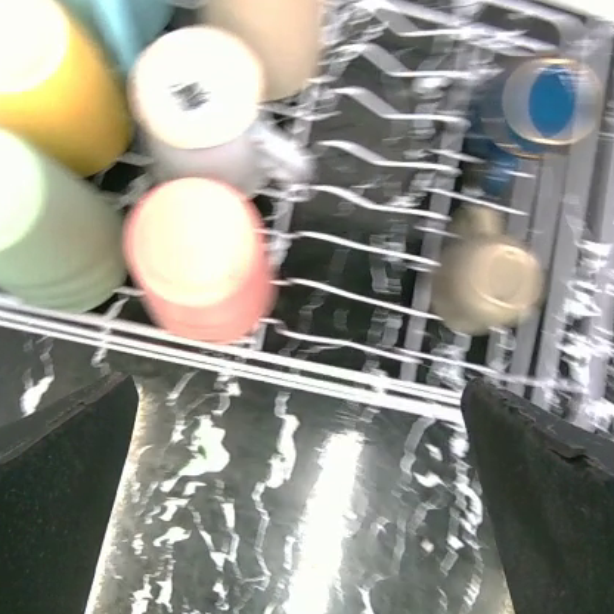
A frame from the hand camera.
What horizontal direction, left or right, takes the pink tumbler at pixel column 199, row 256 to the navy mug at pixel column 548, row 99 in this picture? right
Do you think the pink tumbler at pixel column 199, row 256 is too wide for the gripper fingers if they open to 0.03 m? yep
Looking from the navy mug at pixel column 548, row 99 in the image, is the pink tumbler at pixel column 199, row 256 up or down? down
